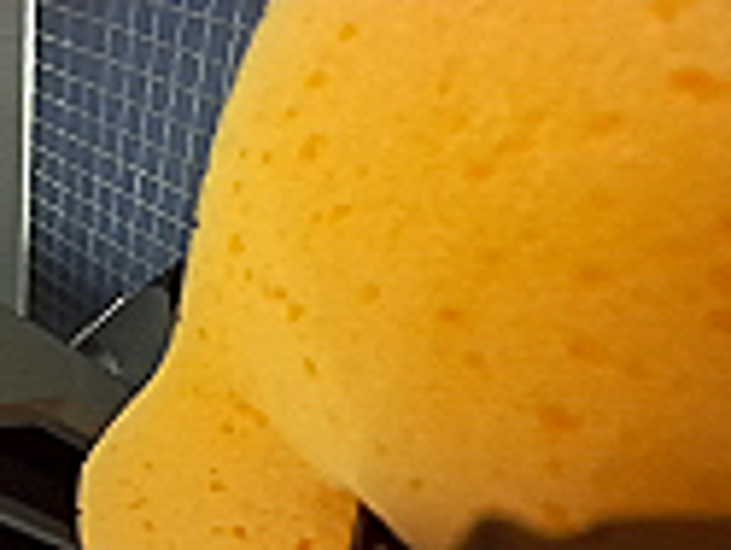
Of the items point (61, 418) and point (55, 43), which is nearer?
point (61, 418)

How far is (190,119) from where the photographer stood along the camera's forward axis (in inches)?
29.15

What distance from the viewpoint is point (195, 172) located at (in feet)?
2.494

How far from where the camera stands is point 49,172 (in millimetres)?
932

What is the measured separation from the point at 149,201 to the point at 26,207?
1.239 feet

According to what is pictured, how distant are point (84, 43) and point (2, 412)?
31.20 inches

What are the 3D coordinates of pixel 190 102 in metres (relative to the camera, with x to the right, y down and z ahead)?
(-0.257, -0.252, 0.732)

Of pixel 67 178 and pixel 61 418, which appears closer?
pixel 61 418

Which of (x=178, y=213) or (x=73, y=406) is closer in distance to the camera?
(x=73, y=406)

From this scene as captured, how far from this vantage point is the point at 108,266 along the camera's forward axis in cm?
91.4

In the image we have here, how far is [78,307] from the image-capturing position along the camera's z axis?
39.05 inches

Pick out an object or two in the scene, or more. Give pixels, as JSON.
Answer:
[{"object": "sponge", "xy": [511, 248]}]

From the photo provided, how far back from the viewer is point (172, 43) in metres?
0.722

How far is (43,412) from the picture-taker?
230 mm

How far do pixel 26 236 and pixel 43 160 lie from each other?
192 millimetres

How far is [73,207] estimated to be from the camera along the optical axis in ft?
3.025

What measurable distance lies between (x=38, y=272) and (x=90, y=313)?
7.15 inches

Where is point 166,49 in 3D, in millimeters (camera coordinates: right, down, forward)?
(-291, -330, 731)
